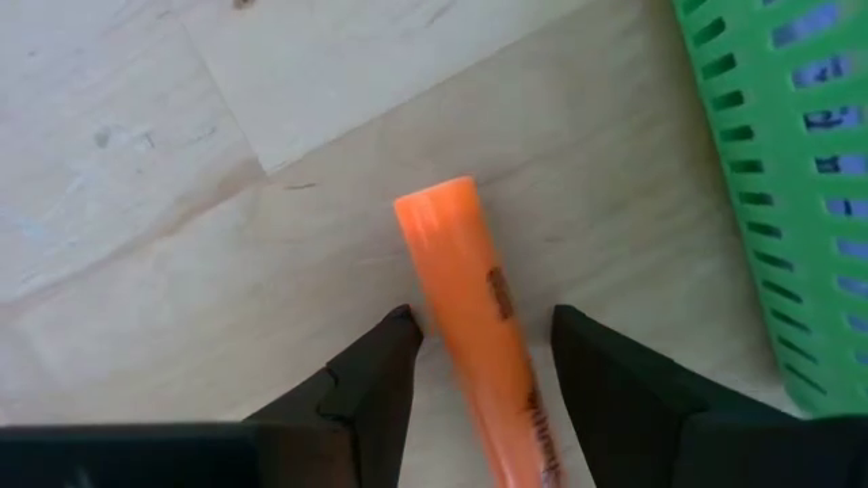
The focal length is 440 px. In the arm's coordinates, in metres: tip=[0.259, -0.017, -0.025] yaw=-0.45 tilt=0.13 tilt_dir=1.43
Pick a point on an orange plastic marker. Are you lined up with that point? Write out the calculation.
Orange plastic marker: at (478, 312)
Spot straight below the gripper: (478, 325)
Gap right in the picture ≈ -0.001 m
Gap up in the picture ≈ 0.009 m
Picture right, in the arm's axes = (cos(yaw), sin(yaw)) = (cos(-0.45), sin(-0.45)) = (0.900, -0.435)
Picture up, in the arm's axes = (-sin(yaw), cos(yaw)) = (0.435, 0.900)
Move = gap right * picture right + gap up * picture up = -0.001 * (0.900, -0.435) + 0.009 * (0.435, 0.900) = (0.003, 0.009) m
Target = tip + move = (0.259, -0.017) + (0.003, 0.009) = (0.262, -0.008) m
Length of the move = sqrt(0.003^2 + 0.009^2) = 0.009 m
Lined up (within 0.02 m)? 0.009 < 0.02, so yes
